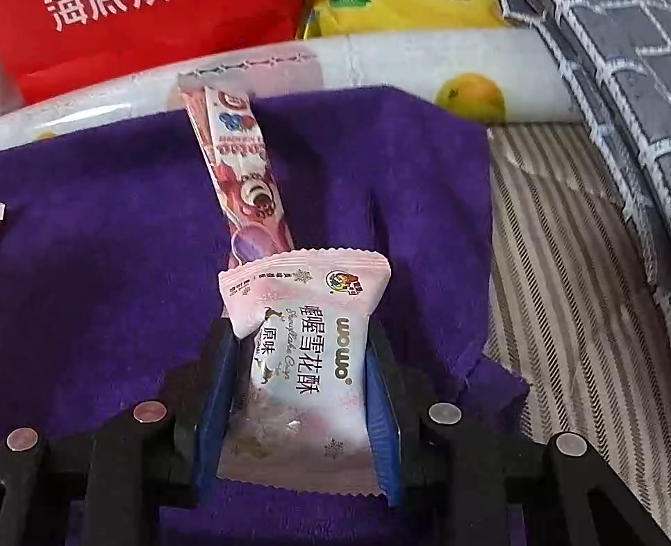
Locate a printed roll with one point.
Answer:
(394, 76)

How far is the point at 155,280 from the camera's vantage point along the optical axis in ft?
0.584

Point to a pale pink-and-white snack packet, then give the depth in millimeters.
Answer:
[305,362], 103 millimeters

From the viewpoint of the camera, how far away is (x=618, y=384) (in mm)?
140

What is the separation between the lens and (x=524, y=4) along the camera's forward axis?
22.7cm

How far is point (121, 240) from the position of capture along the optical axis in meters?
0.192

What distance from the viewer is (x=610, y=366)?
0.475 ft

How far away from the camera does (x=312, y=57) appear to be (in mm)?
199

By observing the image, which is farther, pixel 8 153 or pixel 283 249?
pixel 8 153

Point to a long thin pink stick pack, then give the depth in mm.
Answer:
(236, 174), 162 mm

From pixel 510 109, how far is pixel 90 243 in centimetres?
23.1

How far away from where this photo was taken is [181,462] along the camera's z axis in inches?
2.63

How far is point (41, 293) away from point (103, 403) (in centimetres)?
7.5

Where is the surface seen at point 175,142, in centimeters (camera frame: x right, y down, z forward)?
(-8.1, -6.6, 20.1)

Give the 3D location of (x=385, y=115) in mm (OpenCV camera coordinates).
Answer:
(24, -71, 186)

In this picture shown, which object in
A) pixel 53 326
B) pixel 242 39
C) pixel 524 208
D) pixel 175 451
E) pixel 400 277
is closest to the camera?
pixel 175 451

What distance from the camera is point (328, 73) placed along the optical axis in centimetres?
19.6

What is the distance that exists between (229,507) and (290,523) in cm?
2.1

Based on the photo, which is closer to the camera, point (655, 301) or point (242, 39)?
point (655, 301)

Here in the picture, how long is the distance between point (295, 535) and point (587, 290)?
0.149m

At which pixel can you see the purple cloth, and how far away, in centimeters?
(95, 277), 18.1 centimeters
